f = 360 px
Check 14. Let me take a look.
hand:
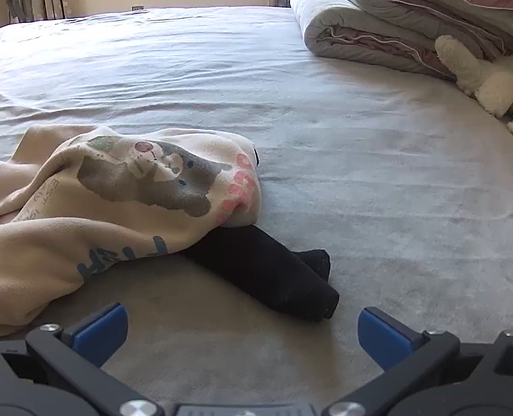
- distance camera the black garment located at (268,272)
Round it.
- 25 centimeters
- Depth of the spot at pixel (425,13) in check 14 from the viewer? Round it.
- 63 centimeters
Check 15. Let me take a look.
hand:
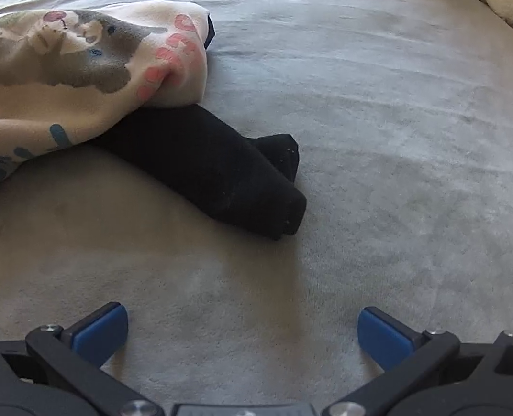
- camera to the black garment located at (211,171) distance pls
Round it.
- 17 centimeters
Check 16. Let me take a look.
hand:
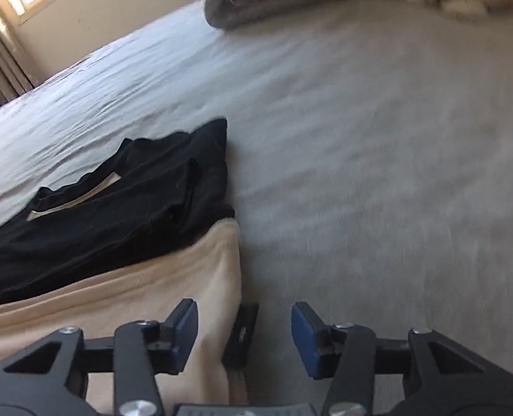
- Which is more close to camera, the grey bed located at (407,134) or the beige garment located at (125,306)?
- the beige garment
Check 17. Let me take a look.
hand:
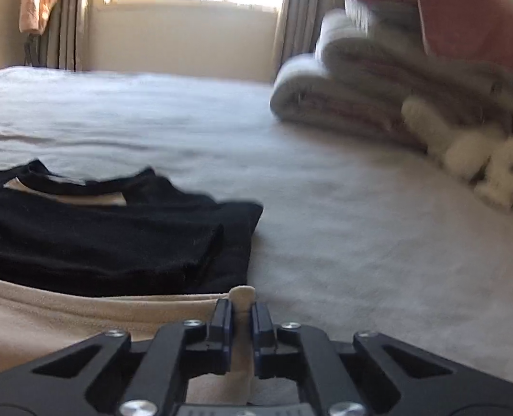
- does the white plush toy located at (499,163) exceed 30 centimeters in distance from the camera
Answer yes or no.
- yes
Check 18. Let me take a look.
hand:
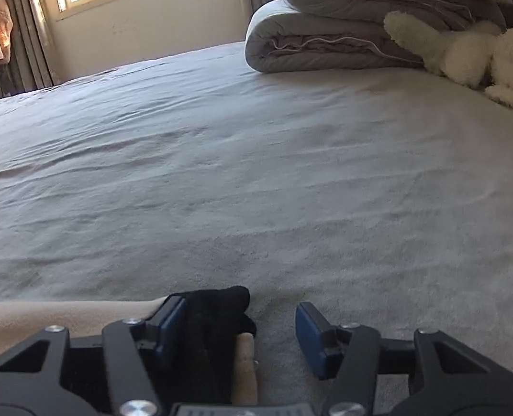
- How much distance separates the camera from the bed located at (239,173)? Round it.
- 32 centimeters
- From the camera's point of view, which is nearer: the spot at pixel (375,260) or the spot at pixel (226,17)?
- the spot at pixel (375,260)
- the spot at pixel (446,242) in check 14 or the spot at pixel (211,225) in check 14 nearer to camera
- the spot at pixel (211,225) in check 14
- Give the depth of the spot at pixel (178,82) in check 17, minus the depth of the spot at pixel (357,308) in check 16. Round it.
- 109 centimeters
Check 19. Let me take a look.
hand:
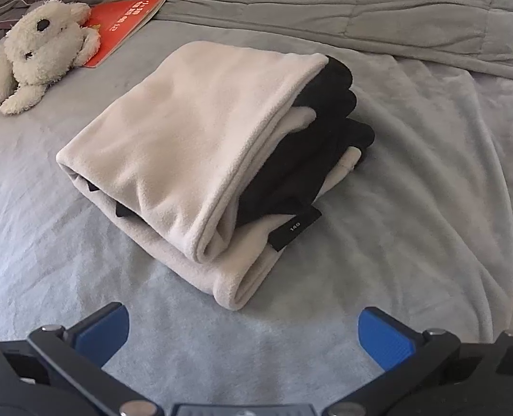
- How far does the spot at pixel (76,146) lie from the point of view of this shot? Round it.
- 23 centimeters
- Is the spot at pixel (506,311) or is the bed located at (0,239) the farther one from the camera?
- the bed located at (0,239)
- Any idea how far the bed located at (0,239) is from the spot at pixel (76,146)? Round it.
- 13 centimeters
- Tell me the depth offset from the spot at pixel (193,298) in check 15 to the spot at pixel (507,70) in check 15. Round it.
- 17 centimeters
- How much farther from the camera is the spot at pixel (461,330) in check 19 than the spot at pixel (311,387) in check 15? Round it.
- 4 centimeters
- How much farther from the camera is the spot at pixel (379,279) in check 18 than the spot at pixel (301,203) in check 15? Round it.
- 4 centimeters
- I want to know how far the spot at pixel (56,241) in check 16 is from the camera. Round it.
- 29 centimeters
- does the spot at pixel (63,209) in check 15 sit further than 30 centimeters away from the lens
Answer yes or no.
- no
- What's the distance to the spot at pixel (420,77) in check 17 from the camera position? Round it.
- 67 centimeters
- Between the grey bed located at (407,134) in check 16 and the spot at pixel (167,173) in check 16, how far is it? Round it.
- 20 centimeters
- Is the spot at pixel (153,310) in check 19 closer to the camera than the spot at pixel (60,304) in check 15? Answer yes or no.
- no
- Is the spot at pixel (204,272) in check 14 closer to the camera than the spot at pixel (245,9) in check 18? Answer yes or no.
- yes
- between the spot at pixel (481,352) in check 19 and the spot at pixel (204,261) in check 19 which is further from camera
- the spot at pixel (204,261) in check 19
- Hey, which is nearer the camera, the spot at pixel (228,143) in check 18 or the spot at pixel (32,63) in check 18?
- the spot at pixel (228,143) in check 18
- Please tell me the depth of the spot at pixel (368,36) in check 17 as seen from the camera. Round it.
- 62 centimeters
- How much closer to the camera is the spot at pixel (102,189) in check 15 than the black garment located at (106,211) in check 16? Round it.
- 12 centimeters
